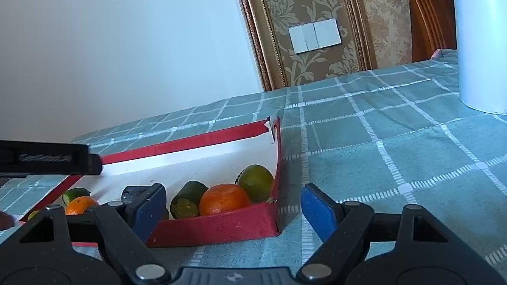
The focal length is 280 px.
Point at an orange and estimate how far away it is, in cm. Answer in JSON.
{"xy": [225, 197], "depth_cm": 22.6}
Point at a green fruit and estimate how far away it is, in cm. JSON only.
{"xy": [256, 180], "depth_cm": 25.2}
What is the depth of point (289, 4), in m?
0.854
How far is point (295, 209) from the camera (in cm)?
23.5
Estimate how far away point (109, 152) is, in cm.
57.4
